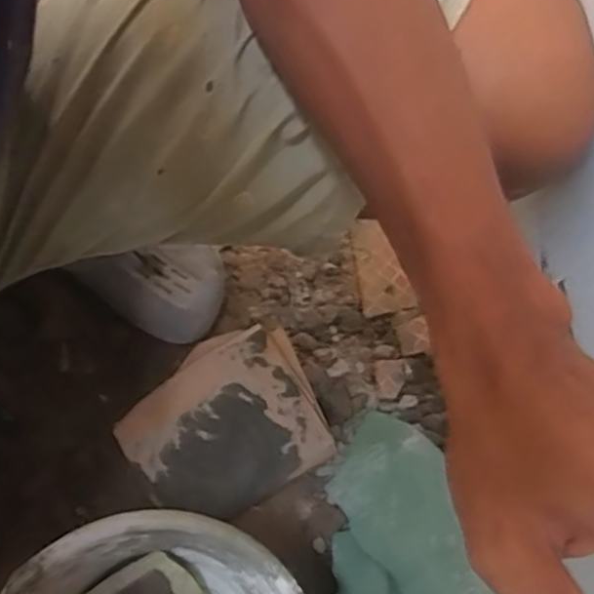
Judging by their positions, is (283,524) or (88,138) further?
(283,524)

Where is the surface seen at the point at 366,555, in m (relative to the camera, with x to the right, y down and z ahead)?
(0.063, 0.238, 0.577)

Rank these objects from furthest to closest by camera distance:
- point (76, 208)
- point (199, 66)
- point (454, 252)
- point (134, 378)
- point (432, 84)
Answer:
point (134, 378), point (76, 208), point (199, 66), point (432, 84), point (454, 252)

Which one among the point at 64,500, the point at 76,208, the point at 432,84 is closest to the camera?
the point at 432,84

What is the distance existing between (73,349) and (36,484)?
142mm

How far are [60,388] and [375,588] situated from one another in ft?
1.198

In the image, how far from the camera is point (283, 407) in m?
0.605

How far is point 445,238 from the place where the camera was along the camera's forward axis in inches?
10.36

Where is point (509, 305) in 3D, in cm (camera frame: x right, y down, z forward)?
(7.8, 0.5, 25.0)

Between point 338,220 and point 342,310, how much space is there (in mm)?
311

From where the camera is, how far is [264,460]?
1.967 feet

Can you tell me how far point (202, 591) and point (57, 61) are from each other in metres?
0.436

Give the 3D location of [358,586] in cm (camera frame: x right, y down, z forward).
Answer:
(5.6, 26.6, 57.1)

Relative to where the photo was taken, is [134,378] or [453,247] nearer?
[453,247]

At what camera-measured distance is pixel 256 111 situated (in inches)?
14.24

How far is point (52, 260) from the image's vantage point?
45.3 centimetres

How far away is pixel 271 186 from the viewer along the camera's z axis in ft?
1.227

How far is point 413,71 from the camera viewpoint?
0.974 feet

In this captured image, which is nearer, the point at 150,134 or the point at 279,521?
the point at 150,134

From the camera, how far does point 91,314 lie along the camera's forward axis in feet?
2.205

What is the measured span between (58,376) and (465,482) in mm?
519

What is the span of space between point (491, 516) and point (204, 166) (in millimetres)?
250

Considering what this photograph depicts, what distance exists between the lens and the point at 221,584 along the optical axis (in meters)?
0.571
